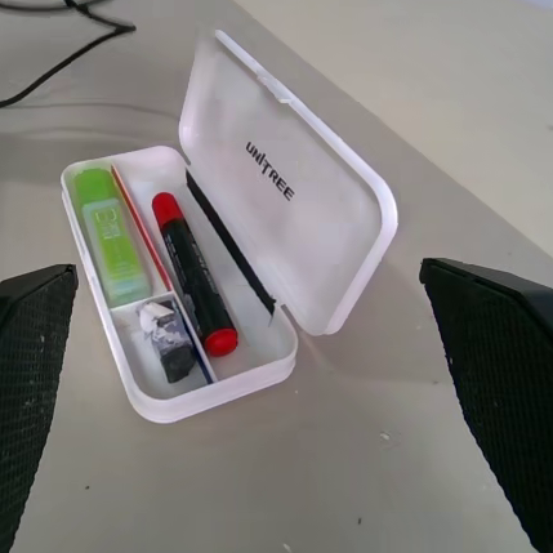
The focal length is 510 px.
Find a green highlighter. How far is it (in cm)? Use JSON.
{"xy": [125, 281], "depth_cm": 27.7}
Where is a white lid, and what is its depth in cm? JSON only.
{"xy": [308, 212], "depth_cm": 24.8}
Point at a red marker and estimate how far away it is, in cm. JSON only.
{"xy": [205, 307], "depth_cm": 26.0}
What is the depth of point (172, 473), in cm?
21.4
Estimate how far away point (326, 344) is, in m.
0.263
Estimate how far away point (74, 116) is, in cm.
41.6
